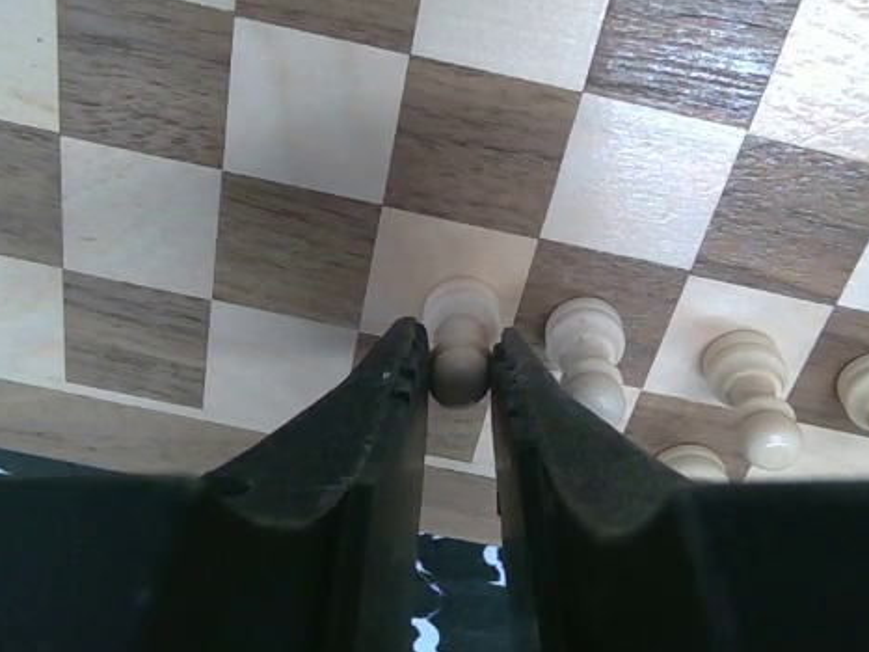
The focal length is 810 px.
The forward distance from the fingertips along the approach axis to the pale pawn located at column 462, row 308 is 0.007 m.
